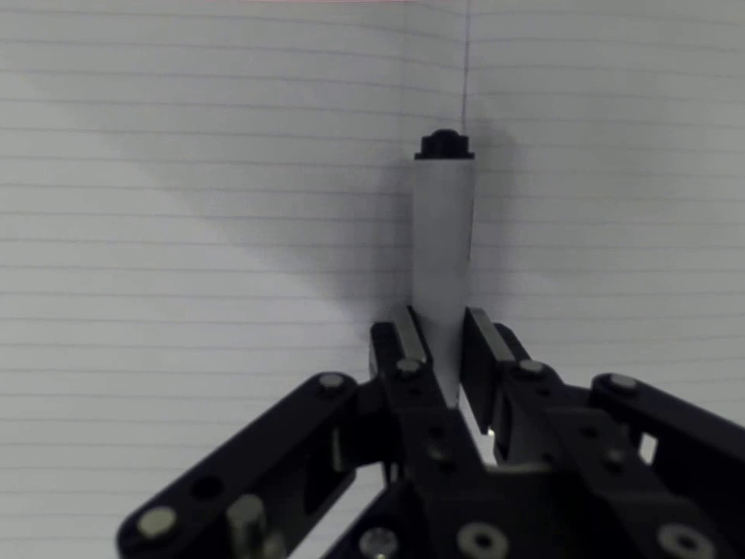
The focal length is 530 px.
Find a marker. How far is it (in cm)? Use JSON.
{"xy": [442, 217], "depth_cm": 14.7}
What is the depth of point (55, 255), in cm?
16.1
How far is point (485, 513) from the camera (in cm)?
7.4
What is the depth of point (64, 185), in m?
0.158
